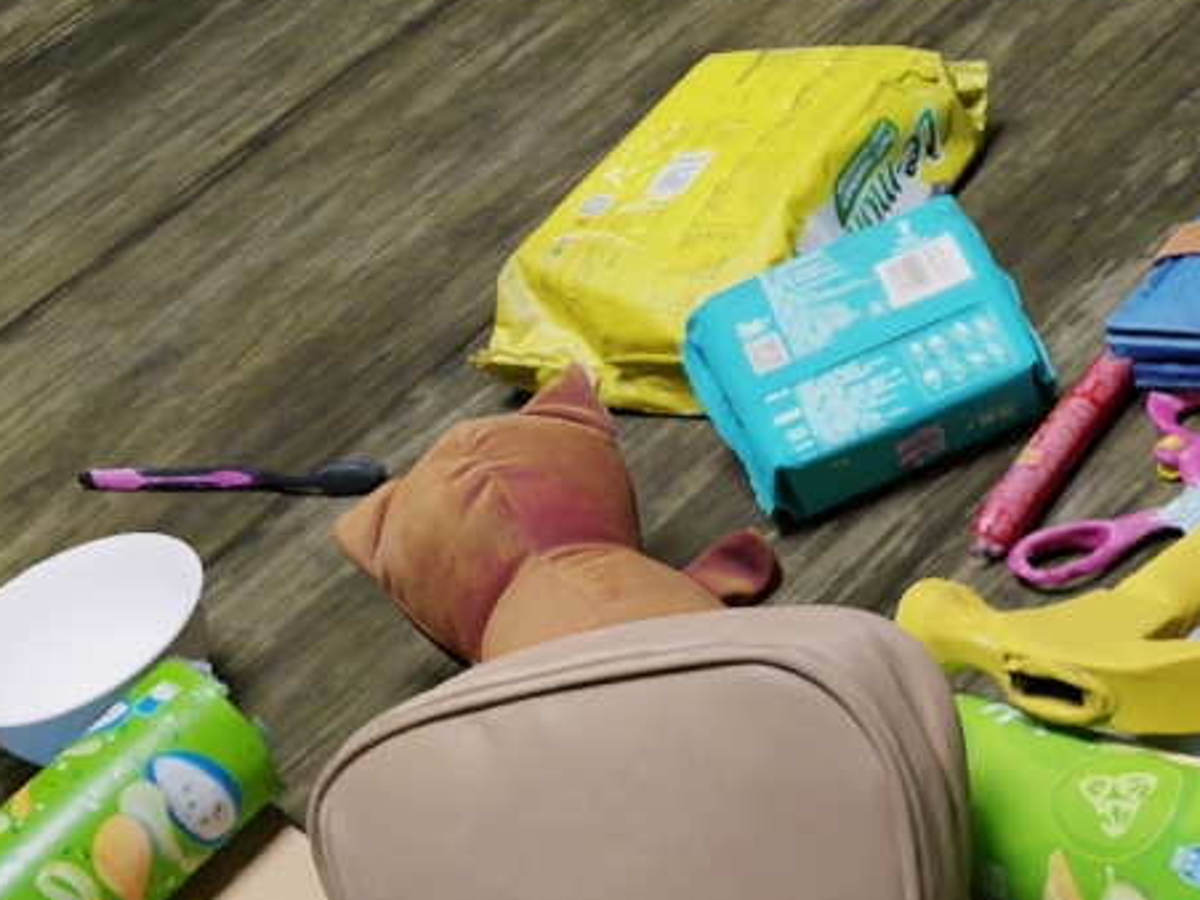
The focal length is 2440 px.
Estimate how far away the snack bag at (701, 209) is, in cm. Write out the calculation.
Edge pixels: (527, 389), (911, 48)
Physical size ≈ 23.8 cm
Size in pixels = √((911 - 527)² + (389 - 48)²) = 514 px
Depth = focal length × physical size / size in pixels = 2440 × 23.8 / 514 = 113.0 cm
